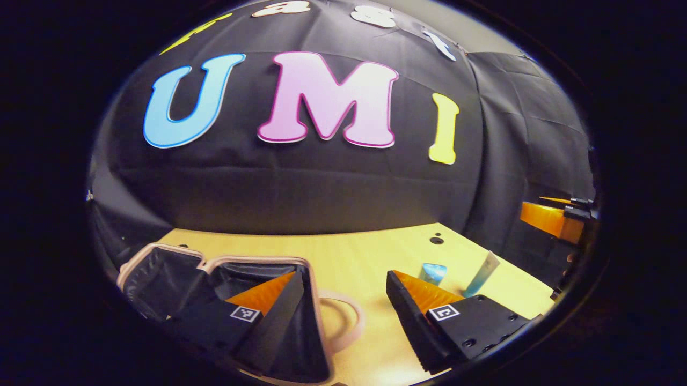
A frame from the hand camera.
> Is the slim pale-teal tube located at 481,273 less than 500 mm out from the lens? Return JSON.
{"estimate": true}
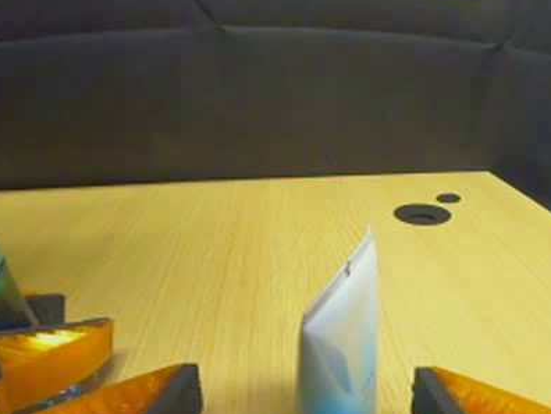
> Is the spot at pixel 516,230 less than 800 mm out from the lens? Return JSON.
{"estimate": true}
